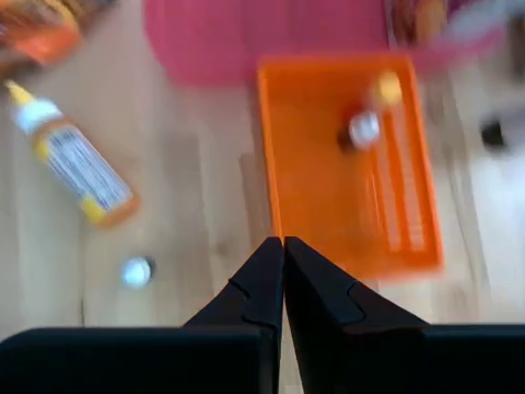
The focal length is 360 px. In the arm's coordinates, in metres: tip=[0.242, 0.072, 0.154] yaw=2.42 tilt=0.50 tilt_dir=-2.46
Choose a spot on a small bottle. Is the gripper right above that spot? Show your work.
Small bottle: pixel (74, 162)
Spot straight below the gripper: (249, 248)
Gap right in the image ≈ -0.118 m
Gap up in the image ≈ 0.054 m
Image right, in the arm's axes = (cos(yaw), sin(yaw)) = (cos(2.42), sin(2.42)) = (-0.751, 0.661)
Image up, in the arm's axes = (-sin(yaw), cos(yaw)) = (-0.661, -0.751)
Move = gap right * image right + gap up * image up = -0.118 * (-0.751, 0.661) + 0.054 * (-0.661, -0.751) = (0.053, -0.119) m
Target = tip + move = (0.242, 0.072) + (0.053, -0.119) = (0.295, -0.047) m
Distance to move = sqrt(0.053^2 + (-0.119)^2) = 0.130 m
Lined up (within 0.02 m)? 0.130 >= 0.02, so no
